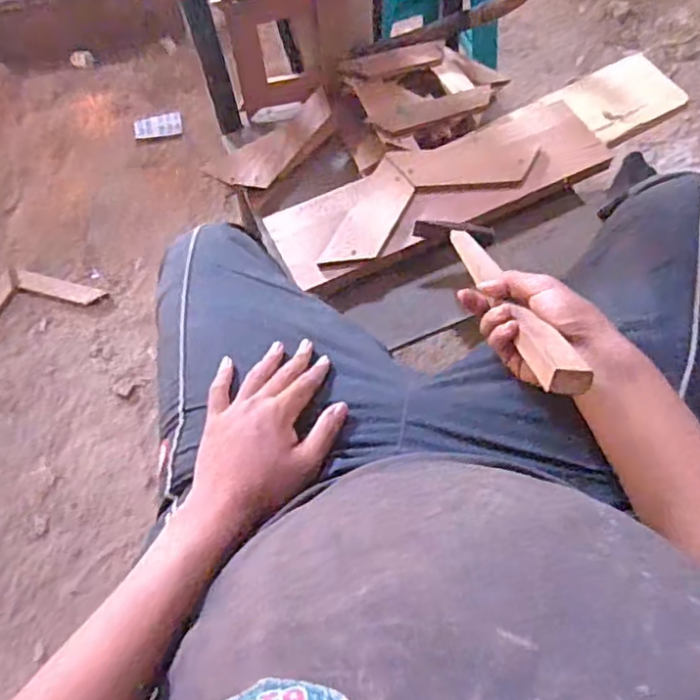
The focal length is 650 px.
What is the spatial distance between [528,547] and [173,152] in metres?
1.299

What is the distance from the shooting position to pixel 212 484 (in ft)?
1.603

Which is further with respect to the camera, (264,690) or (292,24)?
(292,24)

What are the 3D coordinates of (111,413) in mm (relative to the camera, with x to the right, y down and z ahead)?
(-418, 110, 1161)

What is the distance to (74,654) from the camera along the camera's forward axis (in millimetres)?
400

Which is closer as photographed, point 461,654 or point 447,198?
point 461,654

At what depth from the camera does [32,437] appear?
1162 millimetres

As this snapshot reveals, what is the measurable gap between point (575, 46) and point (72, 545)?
1518 millimetres

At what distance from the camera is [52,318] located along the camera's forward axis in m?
1.231

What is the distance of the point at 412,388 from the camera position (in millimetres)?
559

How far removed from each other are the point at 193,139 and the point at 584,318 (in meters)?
1.128

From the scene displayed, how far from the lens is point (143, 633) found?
1.362 ft

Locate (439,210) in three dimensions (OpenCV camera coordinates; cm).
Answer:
(10.4, -16.4, 74.3)

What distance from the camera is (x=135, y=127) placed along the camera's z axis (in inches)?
55.41

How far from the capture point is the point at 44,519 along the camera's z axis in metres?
1.118

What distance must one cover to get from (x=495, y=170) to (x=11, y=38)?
1.236 metres

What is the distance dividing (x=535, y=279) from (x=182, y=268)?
0.372 m

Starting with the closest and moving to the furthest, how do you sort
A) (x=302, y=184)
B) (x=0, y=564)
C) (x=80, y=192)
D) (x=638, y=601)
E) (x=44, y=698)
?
(x=638, y=601) → (x=44, y=698) → (x=302, y=184) → (x=0, y=564) → (x=80, y=192)

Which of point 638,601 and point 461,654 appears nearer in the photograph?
point 461,654

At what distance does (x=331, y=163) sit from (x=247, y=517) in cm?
51.8

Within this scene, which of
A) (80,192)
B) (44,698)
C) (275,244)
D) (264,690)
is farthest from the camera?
(80,192)

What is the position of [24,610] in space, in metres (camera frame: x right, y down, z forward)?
(-0.510, 0.408, 1.057)

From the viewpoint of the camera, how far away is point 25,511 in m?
1.123
